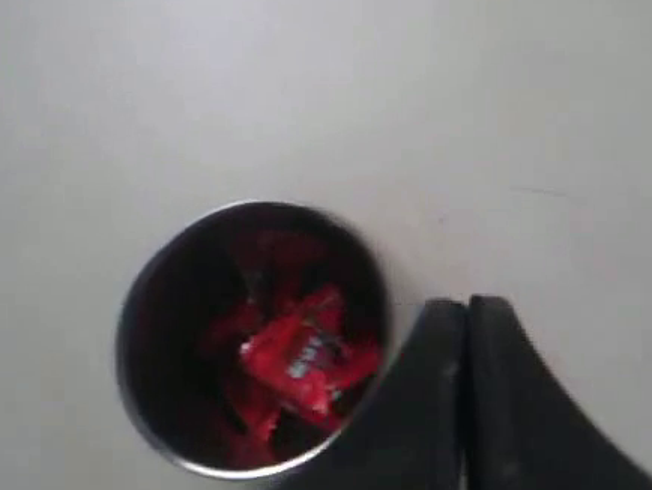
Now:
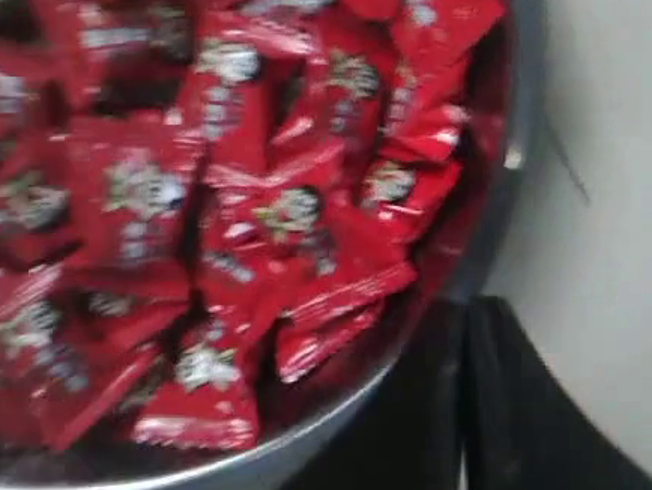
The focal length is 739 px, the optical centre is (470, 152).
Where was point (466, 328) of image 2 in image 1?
on the gripper
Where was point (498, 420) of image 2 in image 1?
on the gripper
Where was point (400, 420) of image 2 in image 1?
on the gripper
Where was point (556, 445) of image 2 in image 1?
on the gripper
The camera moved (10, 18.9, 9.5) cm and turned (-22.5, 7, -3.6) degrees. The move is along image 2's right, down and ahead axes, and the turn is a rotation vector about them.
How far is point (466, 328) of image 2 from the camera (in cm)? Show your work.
Match in image 1: it moves with the camera, so can't triangulate
Estimated depth ≈ 10.2 cm
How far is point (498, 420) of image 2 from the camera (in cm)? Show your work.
Match in image 1: it moves with the camera, so can't triangulate
Estimated depth ≈ 8.1 cm
